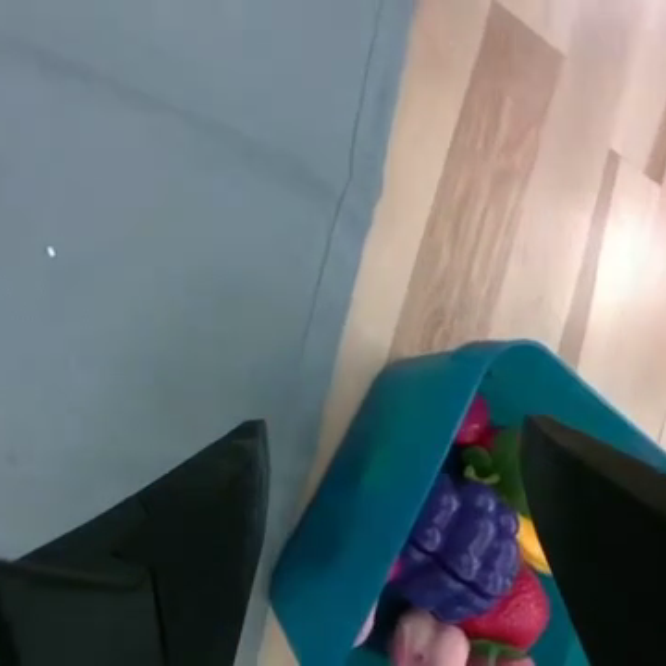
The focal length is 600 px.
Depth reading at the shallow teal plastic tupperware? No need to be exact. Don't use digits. Nineteen centimetres
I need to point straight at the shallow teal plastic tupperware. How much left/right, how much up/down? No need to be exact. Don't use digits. Left by zero centimetres, down by seven centimetres
